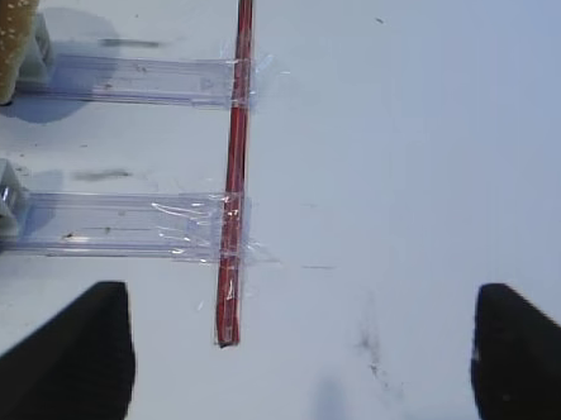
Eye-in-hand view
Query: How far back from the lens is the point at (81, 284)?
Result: Its depth is about 31.8 centimeters.
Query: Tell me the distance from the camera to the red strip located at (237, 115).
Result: Roughly 38.5 centimeters.
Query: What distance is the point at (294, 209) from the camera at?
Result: 34.9 centimeters or so.
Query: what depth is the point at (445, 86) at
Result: It's roughly 41.0 centimeters from the lens.
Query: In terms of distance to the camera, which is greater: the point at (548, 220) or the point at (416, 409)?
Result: The point at (548, 220) is the more distant one.
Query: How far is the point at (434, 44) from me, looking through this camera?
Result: Around 43.3 centimeters.
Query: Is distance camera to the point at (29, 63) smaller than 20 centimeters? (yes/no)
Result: no
